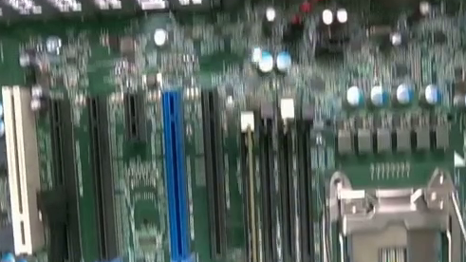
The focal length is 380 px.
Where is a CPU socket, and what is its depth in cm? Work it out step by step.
Position in the image: (399, 251)
Opposite edges: (339, 258), (461, 253)
Apparent span = √((461 - 339)² + (258 - 253)²) = 122 px
Real span ≈ 6.7 cm
Distance = focal length × real span / apparent span = 380 × 6.7 / 122 = 20.9 cm
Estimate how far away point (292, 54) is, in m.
0.202
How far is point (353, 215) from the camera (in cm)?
20.2
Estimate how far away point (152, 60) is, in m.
0.203
